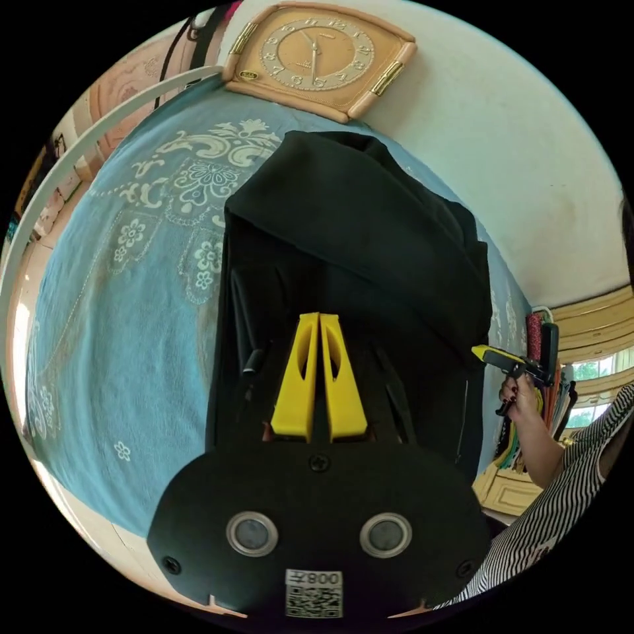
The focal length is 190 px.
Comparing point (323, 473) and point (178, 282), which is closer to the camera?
point (323, 473)

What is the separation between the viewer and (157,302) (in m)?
0.143

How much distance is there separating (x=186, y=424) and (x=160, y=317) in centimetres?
10.8

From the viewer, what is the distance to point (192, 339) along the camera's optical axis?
15.5cm

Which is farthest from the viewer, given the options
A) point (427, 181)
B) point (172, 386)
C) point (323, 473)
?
point (427, 181)

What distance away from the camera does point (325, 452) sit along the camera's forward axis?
5.0 cm

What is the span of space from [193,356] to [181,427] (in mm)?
75

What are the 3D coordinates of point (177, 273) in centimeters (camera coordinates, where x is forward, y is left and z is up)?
(15.5, 14.8, 5.1)

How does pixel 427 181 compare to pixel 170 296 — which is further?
pixel 427 181

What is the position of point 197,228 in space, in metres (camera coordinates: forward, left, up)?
(0.167, 0.138, 0.108)

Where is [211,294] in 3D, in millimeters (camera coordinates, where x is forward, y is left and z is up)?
(168, 109, 29)

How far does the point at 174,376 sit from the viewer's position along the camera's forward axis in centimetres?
14.1

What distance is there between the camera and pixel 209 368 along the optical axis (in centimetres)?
15.7

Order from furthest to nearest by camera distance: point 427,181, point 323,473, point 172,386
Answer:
point 427,181 > point 172,386 > point 323,473

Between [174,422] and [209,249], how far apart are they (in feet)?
0.600

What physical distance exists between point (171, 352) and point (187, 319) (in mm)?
36

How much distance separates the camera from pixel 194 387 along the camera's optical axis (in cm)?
14.8

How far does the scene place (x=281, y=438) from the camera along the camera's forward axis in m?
0.060

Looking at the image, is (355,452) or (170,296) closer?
(355,452)

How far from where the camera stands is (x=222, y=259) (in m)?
0.160

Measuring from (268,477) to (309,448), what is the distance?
0.62 inches

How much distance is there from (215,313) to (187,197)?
0.520ft

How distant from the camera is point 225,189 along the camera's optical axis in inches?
7.28
